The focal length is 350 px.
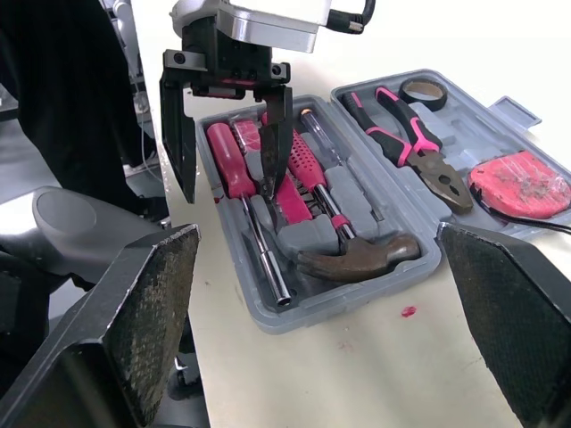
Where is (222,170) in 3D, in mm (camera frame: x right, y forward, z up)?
(-49, 270, 33)

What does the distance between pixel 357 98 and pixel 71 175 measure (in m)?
0.965

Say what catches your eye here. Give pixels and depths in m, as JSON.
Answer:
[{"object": "hammer", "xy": [357, 254], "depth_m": 0.216}, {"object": "red screwdriver", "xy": [226, 160], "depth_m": 0.272}, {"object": "pliers", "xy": [433, 168], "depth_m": 0.262}]

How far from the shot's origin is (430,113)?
0.307m

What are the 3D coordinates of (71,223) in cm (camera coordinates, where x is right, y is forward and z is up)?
(-21.1, 34.2, -0.9)

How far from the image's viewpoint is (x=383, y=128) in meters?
0.298

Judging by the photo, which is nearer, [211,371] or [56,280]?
[211,371]

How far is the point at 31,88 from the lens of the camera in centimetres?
83.4

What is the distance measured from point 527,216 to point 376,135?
12.2cm

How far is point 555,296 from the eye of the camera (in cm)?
6.0

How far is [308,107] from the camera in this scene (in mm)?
320

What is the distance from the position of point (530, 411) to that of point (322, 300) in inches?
5.23

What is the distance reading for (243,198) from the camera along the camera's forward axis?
0.823 feet

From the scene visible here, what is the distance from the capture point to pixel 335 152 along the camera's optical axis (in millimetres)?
283

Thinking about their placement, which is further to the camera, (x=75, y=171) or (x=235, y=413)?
(x=75, y=171)

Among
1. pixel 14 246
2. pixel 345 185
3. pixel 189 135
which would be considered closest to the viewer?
pixel 189 135

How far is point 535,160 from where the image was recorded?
10.23 inches

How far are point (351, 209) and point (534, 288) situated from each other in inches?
7.15
